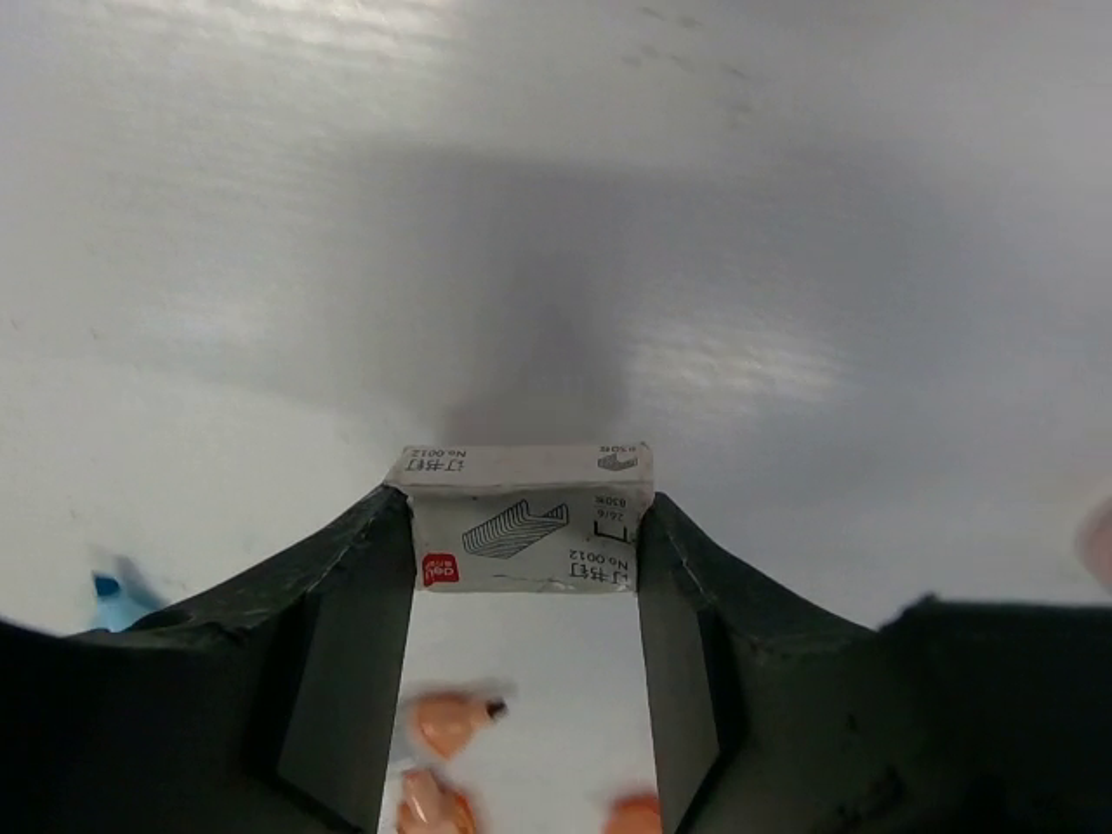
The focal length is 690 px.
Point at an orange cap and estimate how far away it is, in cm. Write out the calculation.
Pixel: (445, 720)
Endpoints: (438, 694), (473, 735)
Span in pixels = √((473 − 438)² + (735 − 694)²) = 54 px
Physical span ≈ 1.7 cm
Distance from the camera = focal length × physical span / span in pixels = 690 × 1.7 / 54 = 21.7 cm
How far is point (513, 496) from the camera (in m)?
0.129
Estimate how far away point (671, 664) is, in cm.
9.5
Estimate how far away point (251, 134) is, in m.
0.125
